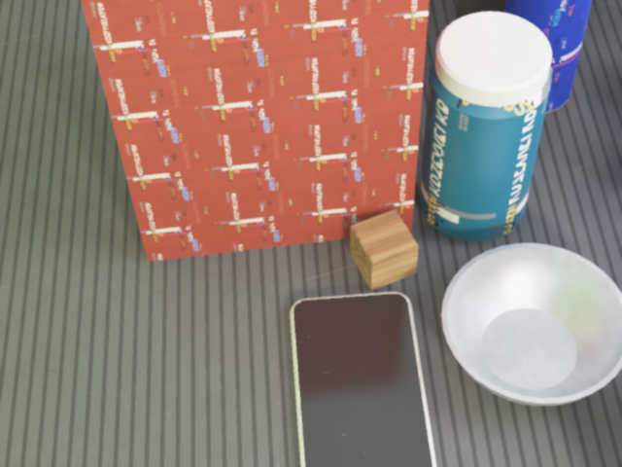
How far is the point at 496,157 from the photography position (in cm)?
61.8

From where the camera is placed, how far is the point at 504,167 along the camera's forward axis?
0.627m

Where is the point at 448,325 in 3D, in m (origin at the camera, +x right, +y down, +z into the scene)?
(0.077, 0.052, 0.613)

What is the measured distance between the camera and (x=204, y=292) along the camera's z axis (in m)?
0.672

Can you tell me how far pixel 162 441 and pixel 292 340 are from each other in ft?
0.311

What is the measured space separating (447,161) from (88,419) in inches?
9.99

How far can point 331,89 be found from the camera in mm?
584

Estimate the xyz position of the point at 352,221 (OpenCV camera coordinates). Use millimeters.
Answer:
(26, -8, 679)

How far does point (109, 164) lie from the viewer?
736 millimetres

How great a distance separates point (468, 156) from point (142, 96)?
187 millimetres

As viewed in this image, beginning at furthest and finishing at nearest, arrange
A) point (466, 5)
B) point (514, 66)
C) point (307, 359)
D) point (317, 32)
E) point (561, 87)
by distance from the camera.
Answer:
point (466, 5), point (561, 87), point (307, 359), point (514, 66), point (317, 32)

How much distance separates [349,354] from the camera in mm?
633

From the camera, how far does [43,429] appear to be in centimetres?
61.9

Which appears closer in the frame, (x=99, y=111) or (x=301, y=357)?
(x=301, y=357)

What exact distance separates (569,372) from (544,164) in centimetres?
16.0

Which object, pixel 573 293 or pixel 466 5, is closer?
pixel 573 293

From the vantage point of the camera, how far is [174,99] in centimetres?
57.6

